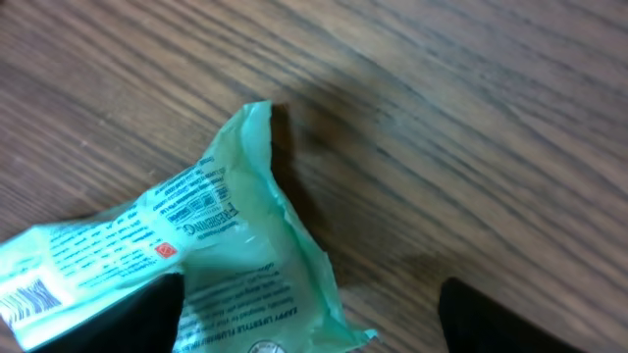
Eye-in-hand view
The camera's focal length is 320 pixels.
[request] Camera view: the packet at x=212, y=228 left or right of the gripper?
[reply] left
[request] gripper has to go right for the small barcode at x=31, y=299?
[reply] no
